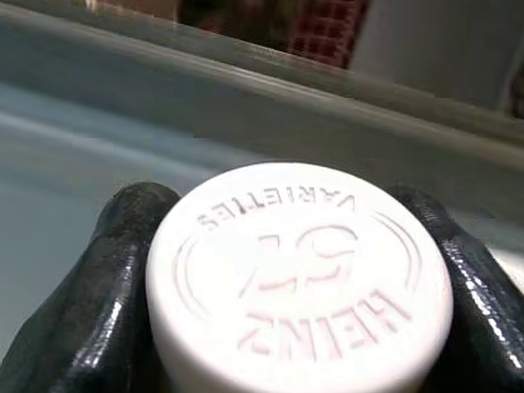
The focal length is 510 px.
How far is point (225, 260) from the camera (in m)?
0.07
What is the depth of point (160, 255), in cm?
6.6
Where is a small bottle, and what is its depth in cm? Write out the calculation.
Location: (299, 289)
Edge pixels: (153, 331), (446, 331)
Apparent size = 446 - 153 = 293 px
True size ≈ 3.5 cm
Depth = focal length · true size / apparent size = 510 · 3.5 / 293 = 6.1 cm
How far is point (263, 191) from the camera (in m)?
0.07
